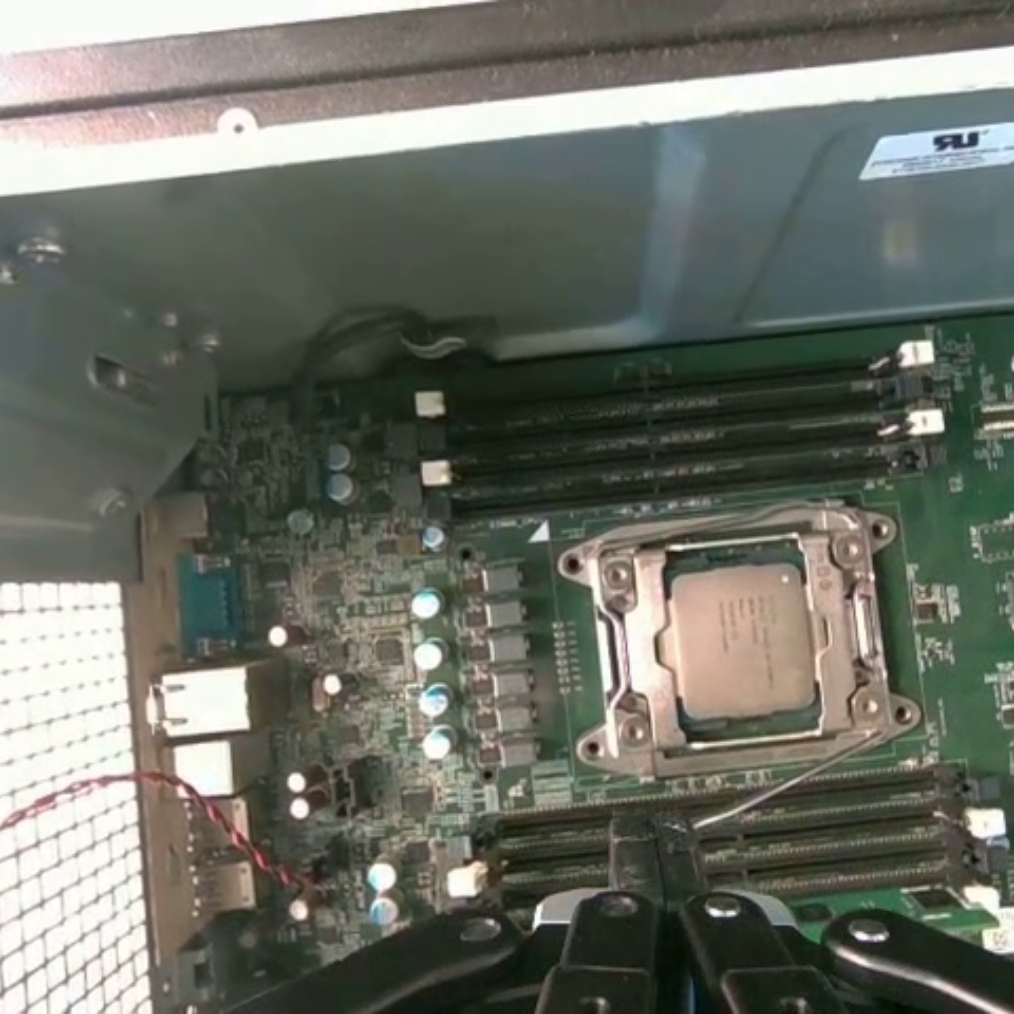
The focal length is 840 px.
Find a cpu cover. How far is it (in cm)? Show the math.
Location: (626, 636)
Endpoints: (600, 655), (879, 622)
Size in pixels = sqrt((879 - 600)^2 + (655 - 622)^2) = 281 px
Actual size ≈ 8.3 cm
Depth = focal length * actual size / size in pixels = 840 * 8.3 / 281 = 24.8 cm
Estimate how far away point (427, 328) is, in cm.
23.0
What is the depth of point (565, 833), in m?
0.25
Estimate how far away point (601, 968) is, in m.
0.09
